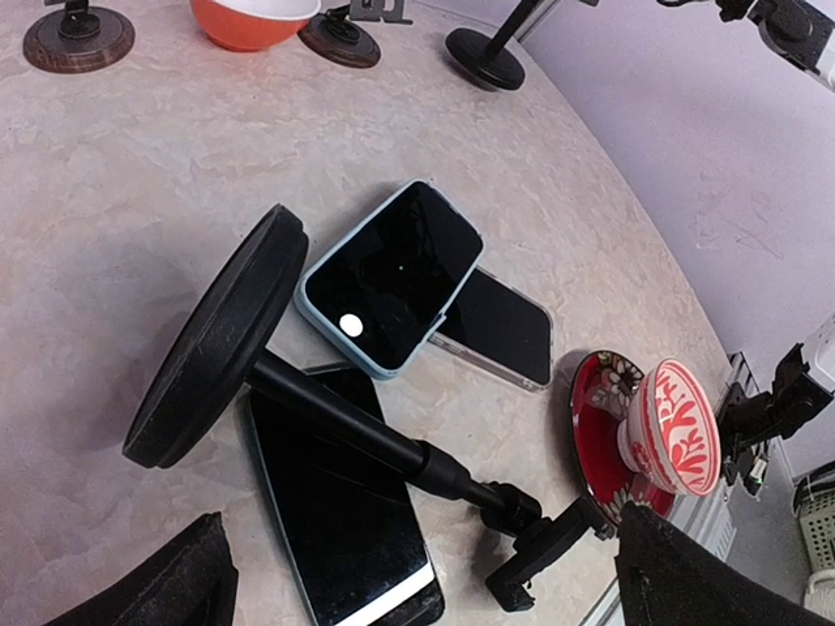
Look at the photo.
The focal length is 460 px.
Input: How much left-right adjustment before the fingers are lined up with the orange bowl located at (239, 25)? Use centimetres. Return JSON. Count left as positive.
Output: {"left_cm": 13.5}
Input: am I lined up on the dark phone located at (393, 277) to within 4.5 cm
Return JSON.
Output: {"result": true}
Input: Operator question: is the white-and-red bowl located at (685, 442) to the gripper's left in this view? Return JSON.
Output: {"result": false}
Input: Along the gripper's forward direction, how far do the fingertips have left to the white-and-red bowl located at (685, 442)? Use centimetres. Return JSON.
Output: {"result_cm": 20.2}
Input: After going 40 cm forward, am I still short of the dark phone located at (393, 277)? Return JSON.
Output: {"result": false}
Input: What forward advance puts the fingertips level with the orange bowl located at (239, 25)? Use centimetres. Return JSON.
Output: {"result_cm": 28.7}
